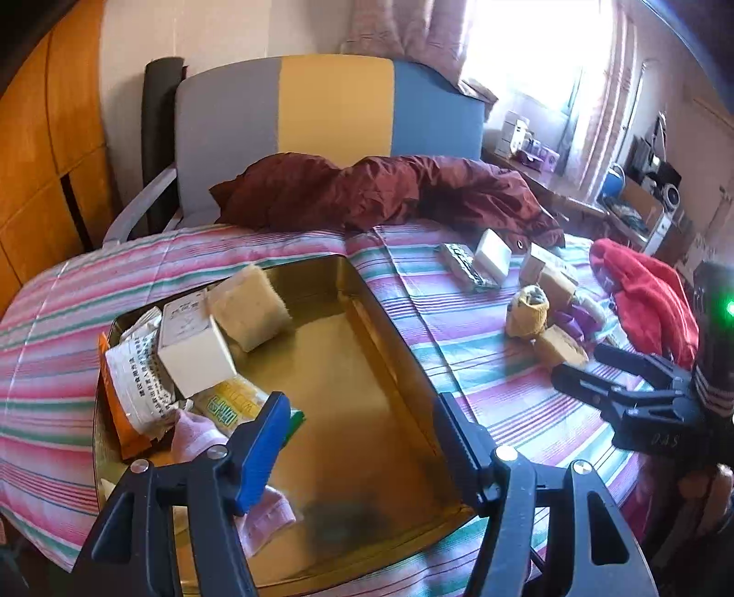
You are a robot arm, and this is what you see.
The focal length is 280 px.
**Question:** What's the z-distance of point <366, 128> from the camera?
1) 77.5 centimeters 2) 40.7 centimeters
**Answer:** 1

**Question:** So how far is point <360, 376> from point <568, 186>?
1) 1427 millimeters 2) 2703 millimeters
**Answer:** 1

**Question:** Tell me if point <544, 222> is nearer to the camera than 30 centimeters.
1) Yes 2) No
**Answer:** 2

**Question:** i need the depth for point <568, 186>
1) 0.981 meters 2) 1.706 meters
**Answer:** 1

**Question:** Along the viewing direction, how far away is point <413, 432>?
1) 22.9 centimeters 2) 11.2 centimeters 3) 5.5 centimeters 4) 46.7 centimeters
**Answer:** 1

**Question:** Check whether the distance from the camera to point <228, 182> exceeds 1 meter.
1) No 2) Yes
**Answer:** 1

